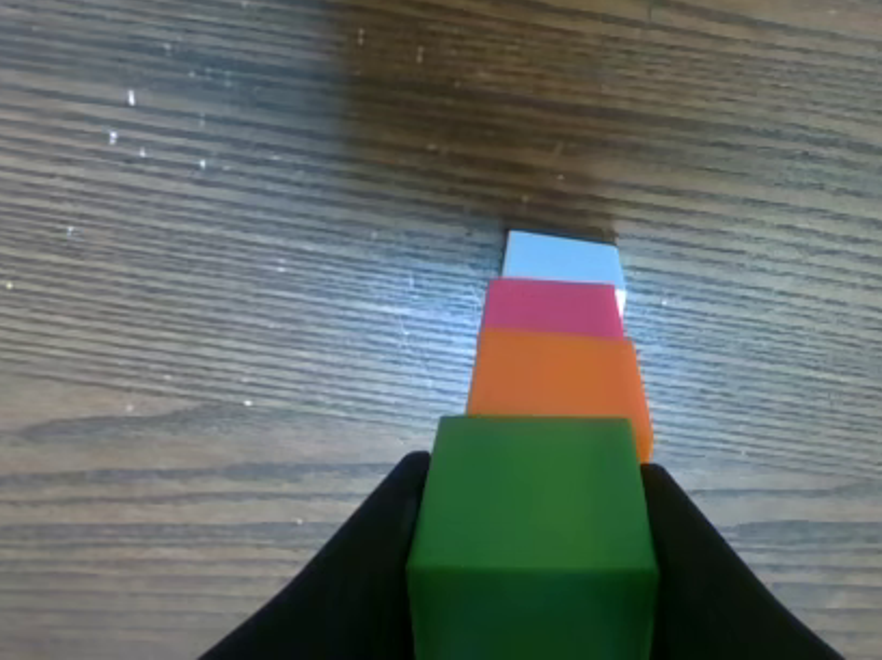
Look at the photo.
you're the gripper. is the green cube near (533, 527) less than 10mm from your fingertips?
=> no
